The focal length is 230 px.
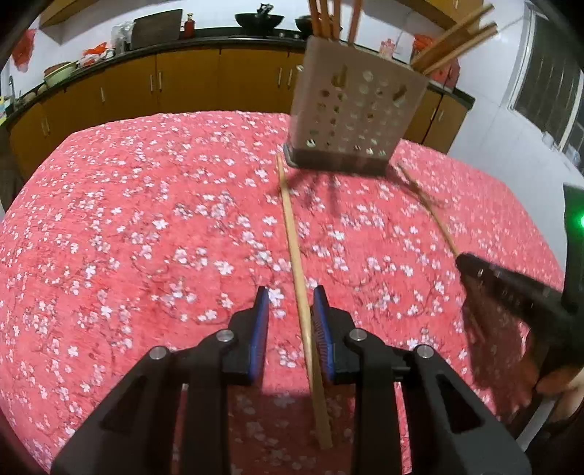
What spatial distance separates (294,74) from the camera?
3.427 ft

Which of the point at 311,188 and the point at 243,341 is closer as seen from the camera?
the point at 243,341

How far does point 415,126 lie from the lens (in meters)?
1.368

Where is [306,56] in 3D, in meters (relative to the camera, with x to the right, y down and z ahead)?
(0.014, -0.165, 0.154)

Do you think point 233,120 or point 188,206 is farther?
point 233,120

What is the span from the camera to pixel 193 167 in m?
0.216

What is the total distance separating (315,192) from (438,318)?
6.43 inches

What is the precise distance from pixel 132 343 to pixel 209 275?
0.071 m

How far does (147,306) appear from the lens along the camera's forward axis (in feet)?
0.391

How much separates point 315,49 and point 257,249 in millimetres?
176

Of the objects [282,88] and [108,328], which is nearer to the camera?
[108,328]

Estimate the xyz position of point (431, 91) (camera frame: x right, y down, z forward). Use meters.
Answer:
(1.022, -1.071, 1.133)

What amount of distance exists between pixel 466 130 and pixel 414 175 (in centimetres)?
185.3

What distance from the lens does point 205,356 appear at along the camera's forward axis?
67mm

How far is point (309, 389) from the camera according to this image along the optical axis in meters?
0.107

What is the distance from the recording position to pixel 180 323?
0.118 meters

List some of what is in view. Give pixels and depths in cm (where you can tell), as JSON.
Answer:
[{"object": "red tablecloth", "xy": [145, 227], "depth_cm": 15.7}, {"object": "holder run orange-brown cabinets", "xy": [182, 84], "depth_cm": 95.4}, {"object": "perforated utensil holder", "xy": [354, 109], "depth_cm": 19.2}, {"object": "black wok", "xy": [259, 18]}, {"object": "long wooden chopstick", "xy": [295, 255], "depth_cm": 16.5}]

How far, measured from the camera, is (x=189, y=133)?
264 mm
